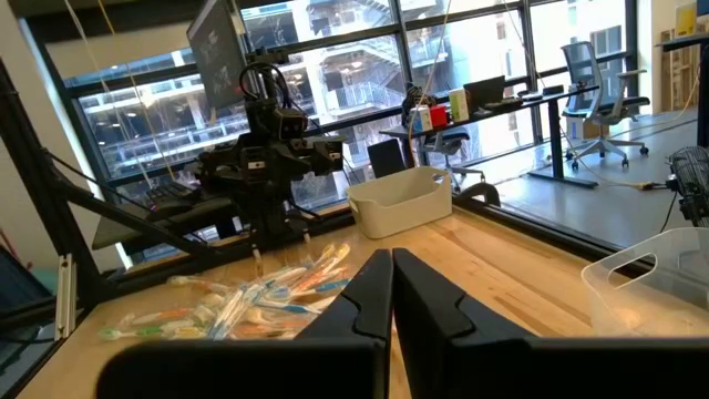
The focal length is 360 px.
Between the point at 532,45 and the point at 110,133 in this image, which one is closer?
the point at 110,133

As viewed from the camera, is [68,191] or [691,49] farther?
[691,49]

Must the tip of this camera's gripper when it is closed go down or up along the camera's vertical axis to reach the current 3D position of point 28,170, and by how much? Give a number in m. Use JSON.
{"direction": "up", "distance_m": 0.067}

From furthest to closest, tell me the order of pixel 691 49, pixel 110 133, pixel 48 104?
pixel 691 49, pixel 110 133, pixel 48 104

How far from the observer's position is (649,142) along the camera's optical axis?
11.721 ft

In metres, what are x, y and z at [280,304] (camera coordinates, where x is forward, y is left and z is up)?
(0.474, 0.107, -0.138)

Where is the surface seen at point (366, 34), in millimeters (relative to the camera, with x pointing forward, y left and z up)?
(3593, -47, 1650)

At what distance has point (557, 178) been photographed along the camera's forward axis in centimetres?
322.9

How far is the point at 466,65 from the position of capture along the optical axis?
3784mm

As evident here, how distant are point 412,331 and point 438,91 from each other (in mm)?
3958

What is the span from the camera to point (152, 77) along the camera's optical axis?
10.665 ft

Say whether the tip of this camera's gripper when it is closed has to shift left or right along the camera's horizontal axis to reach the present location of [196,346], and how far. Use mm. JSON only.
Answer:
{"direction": "left", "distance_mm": 27}

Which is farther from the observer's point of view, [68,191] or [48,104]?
[48,104]

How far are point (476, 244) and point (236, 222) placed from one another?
2.473 feet

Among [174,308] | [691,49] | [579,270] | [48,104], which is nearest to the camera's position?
[579,270]

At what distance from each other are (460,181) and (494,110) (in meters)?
1.184

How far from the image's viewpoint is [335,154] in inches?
25.39

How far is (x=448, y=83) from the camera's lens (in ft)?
12.399

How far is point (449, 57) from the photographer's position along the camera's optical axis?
373.3 cm

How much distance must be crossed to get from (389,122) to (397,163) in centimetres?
60.7

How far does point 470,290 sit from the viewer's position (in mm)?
447

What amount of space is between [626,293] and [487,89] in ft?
8.347

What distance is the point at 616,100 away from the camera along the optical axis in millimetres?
3172

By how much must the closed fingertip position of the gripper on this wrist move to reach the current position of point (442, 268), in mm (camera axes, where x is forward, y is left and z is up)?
(404, -105, -81)

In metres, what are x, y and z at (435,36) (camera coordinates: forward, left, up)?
(3.695, -0.769, 1.686)

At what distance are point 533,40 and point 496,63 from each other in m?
0.476

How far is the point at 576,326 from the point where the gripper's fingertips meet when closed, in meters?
0.329
